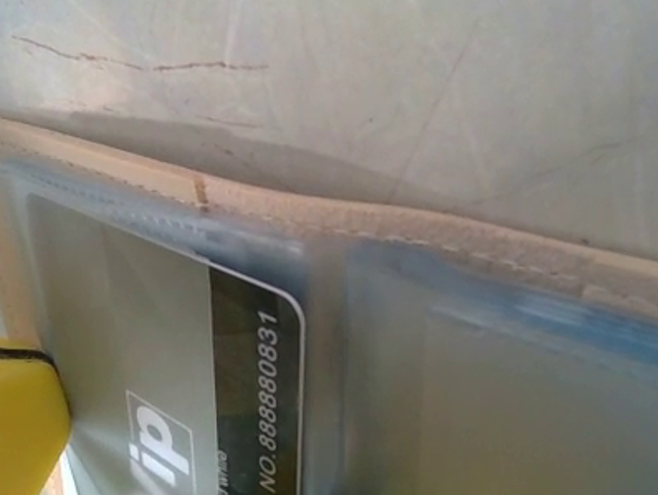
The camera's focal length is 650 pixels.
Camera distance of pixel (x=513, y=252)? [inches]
The depth is 2.6in.
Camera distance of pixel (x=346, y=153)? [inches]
The depth is 2.8in.
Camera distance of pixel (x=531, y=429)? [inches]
The depth is 2.6in.
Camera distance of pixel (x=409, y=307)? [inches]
The depth is 2.7in.
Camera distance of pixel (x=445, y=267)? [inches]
The depth is 2.6in.
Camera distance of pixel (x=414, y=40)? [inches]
The depth is 2.5in.
